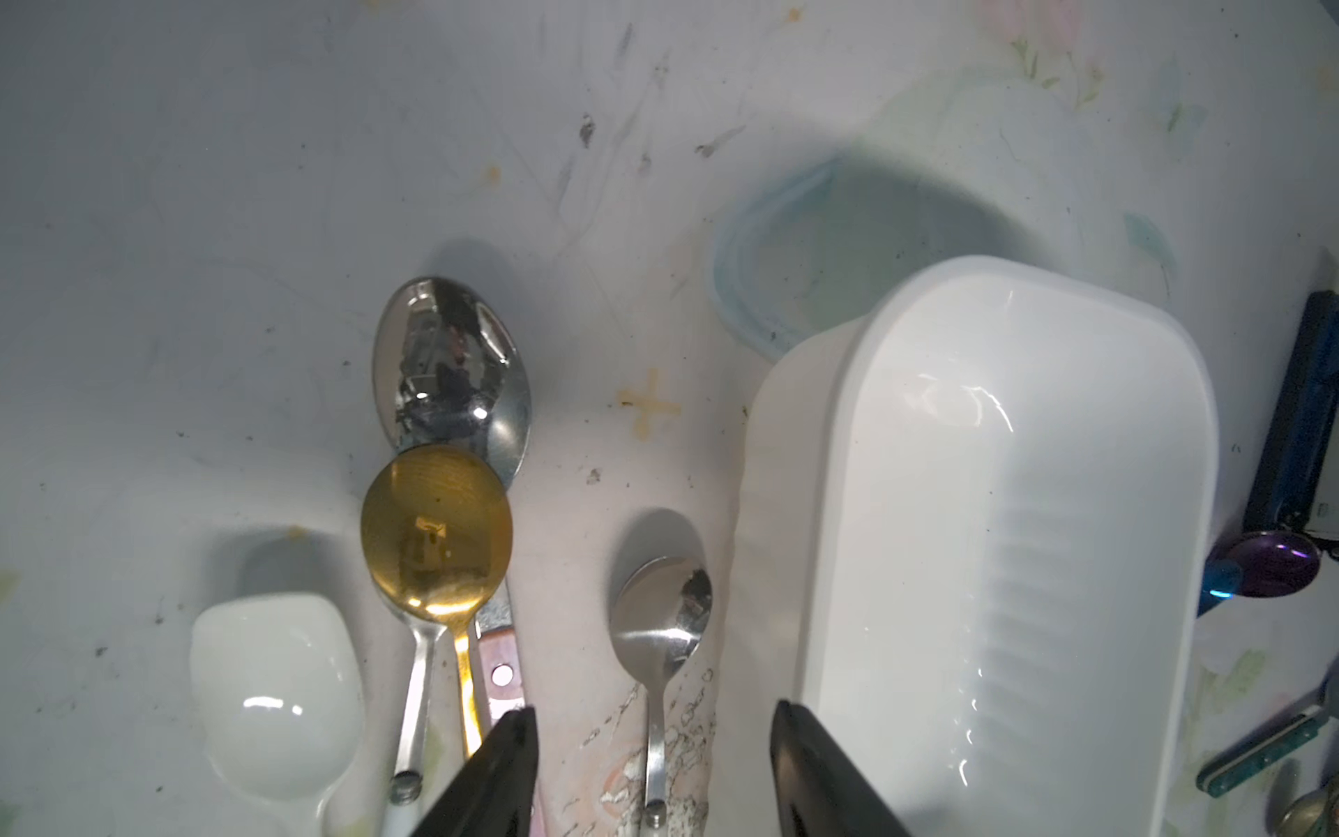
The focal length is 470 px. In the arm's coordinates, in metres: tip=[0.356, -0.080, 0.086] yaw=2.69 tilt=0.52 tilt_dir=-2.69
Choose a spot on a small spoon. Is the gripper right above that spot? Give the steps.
Small spoon: at (662, 605)
Going straight down, the gripper lands at: (589, 579)
Error right in the image ~ 0.019 m
Error up in the image ~ -0.003 m
Image right, in the arm's axes = (cos(yaw), sin(yaw)) = (cos(2.69), sin(2.69)) = (-0.900, 0.436)
Image up, in the arm's axes = (-sin(yaw), cos(yaw)) = (-0.436, -0.900)
Move = error right * image right + error up * image up = 0.019 * (-0.900, 0.436) + (-0.003) * (-0.436, -0.900) = (-0.016, 0.011) m
Goal = tip + move = (0.356, -0.080) + (-0.016, 0.011) = (0.340, -0.069) m
Distance to move = sqrt((-0.016)**2 + 0.011**2) = 0.019 m
Lined up (within 0.02 m)? 0.019 < 0.02, so yes
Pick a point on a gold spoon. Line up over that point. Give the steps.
Gold spoon: at (434, 507)
Going straight down, the gripper lands at: (589, 579)
Error right in the image ~ -0.046 m
Error up in the image ~ 0.030 m
Image right, in the arm's axes = (cos(yaw), sin(yaw)) = (cos(2.69), sin(2.69)) = (-0.900, 0.436)
Image up, in the arm's axes = (-sin(yaw), cos(yaw)) = (-0.436, -0.900)
Move = error right * image right + error up * image up = -0.046 * (-0.900, 0.436) + 0.030 * (-0.436, -0.900) = (0.028, -0.047) m
Goal = tip + move = (0.356, -0.080) + (0.028, -0.047) = (0.384, -0.127) m
Distance to move = sqrt(0.028**2 + (-0.047)**2) = 0.055 m
Already lined up (within 0.02 m)? 0.055 >= 0.02, so no
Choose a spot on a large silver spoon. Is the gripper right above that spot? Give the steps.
Large silver spoon: at (448, 373)
Going straight down, the gripper lands at: (589, 579)
Error right in the image ~ -0.041 m
Error up in the image ~ 0.064 m
Image right, in the arm's axes = (cos(yaw), sin(yaw)) = (cos(2.69), sin(2.69)) = (-0.900, 0.436)
Image up, in the arm's axes = (-sin(yaw), cos(yaw)) = (-0.436, -0.900)
Move = error right * image right + error up * image up = -0.041 * (-0.900, 0.436) + 0.064 * (-0.436, -0.900) = (0.009, -0.075) m
Goal = tip + move = (0.356, -0.080) + (0.009, -0.075) = (0.365, -0.155) m
Distance to move = sqrt(0.009**2 + (-0.075)**2) = 0.076 m
Lined up (within 0.02 m)? 0.076 >= 0.02, so no
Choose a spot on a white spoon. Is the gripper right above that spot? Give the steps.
White spoon: at (276, 684)
Going straight down, the gripper lands at: (589, 579)
Error right in the image ~ -0.086 m
Error up in the image ~ -0.013 m
Image right, in the arm's axes = (cos(yaw), sin(yaw)) = (cos(2.69), sin(2.69)) = (-0.900, 0.436)
Image up, in the arm's axes = (-sin(yaw), cos(yaw)) = (-0.436, -0.900)
Move = error right * image right + error up * image up = -0.086 * (-0.900, 0.436) + (-0.013) * (-0.436, -0.900) = (0.083, -0.026) m
Goal = tip + move = (0.356, -0.080) + (0.083, -0.026) = (0.439, -0.106) m
Distance to move = sqrt(0.083**2 + (-0.026)**2) = 0.087 m
Lined up (within 0.02 m)? 0.087 >= 0.02, so no
